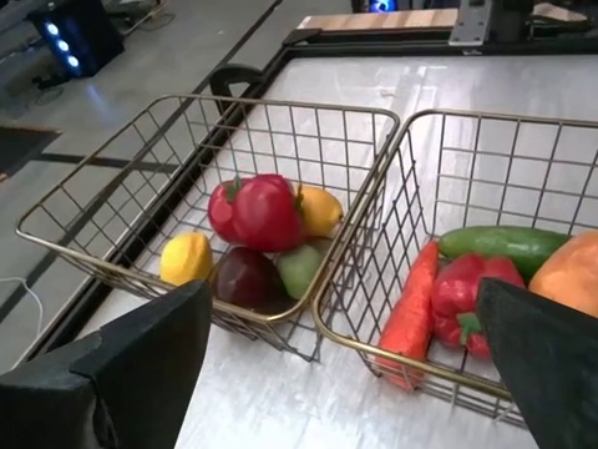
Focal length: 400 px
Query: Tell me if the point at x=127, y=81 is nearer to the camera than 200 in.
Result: yes
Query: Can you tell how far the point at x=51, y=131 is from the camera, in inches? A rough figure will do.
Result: roughly 108 in
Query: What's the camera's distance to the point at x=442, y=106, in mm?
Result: roughly 560 mm
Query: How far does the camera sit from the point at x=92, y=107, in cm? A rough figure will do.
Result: roughly 287 cm
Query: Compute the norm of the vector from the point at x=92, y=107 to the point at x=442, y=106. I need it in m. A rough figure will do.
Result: roughly 2.92 m
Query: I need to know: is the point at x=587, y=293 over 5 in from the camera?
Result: yes
